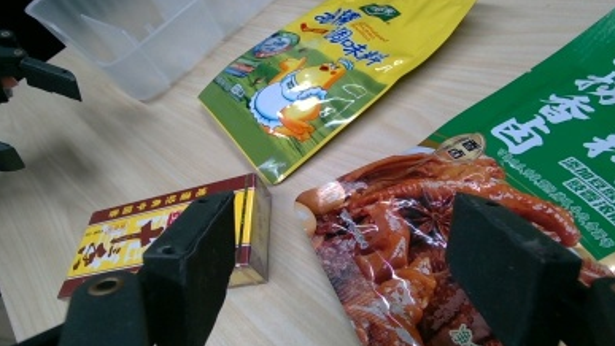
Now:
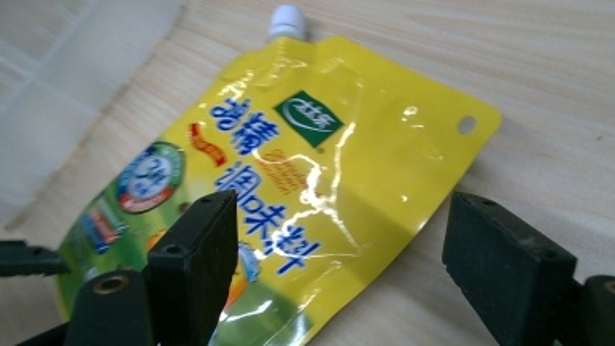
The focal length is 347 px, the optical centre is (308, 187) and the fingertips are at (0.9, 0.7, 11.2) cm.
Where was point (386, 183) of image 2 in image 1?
[426, 29]
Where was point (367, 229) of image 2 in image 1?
[417, 46]
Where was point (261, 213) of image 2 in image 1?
[353, 47]
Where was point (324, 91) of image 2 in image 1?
[389, 1]
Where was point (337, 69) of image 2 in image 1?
out of view
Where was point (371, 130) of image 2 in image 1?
[417, 12]
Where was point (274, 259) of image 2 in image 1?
[363, 61]
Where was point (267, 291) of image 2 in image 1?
[360, 73]
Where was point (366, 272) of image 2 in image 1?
[417, 60]
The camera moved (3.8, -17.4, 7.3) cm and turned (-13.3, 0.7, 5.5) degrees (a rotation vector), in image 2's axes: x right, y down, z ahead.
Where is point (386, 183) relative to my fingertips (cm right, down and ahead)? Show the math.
In image 1: (426, 29)
Lens distortion: small
Corrected for the turn = (426, 29) rotated by (13.3, -0.7, -5.5) degrees = (417, -94)
Disparity in y = -94 - 183 = -277 px
Pixels from centre = -94 - 187 = -281 px
Depth = (focal length * move down - pixels from centre * move ahead) / disparity = (347 * (-17.4) - (-281) * 7.3) / (-277) = (-6037.8 - (-2051.3)) / (-277) = -3986.5 / (-277) = 14.4 cm
Right of the camera = (x - centre x) * depth / focal length = (386 - 308) * 14.4 / 347 = 3.2 cm
Down from the camera = (y - centre y) * depth / focal length = (183 - 187) * 14.4 / 347 = -0.2 cm
Offset = (right, down, depth) - fingertips = (3.2, -0.2, 14.4) - (0.9, 0.7, 11.2) = (2.3, -0.9, 3.2) cm
Would closing now pinch that exact spot? no
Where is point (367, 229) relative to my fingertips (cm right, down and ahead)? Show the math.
In image 1: (417, 46)
Lens distortion: small
Corrected for the turn = (417, 46) rotated by (13.3, -0.7, -5.5) degrees = (407, -71)
Disparity in y = -71 - 229 = -300 px
Pixels from centre = -71 - 187 = -258 px
Depth = (focal length * move down - pixels from centre * move ahead) / disparity = (347 * (-17.4) - (-258) * 7.3) / (-300) = (-6037.8 - (-1883.4)) / (-300) = -4154.4 / (-300) = 13.8 cm
Right of the camera = (x - centre x) * depth / focal length = (367 - 308) * 13.8 / 347 = 2.3 cm
Down from the camera = (y - centre y) * depth / focal length = (229 - 187) * 13.8 / 347 = 1.7 cm
Offset = (right, down, depth) - fingertips = (2.3, 1.7, 13.8) - (0.9, 0.7, 11.2) = (1.4, 1.0, 2.6) cm
Would closing now pinch that exact spot? no
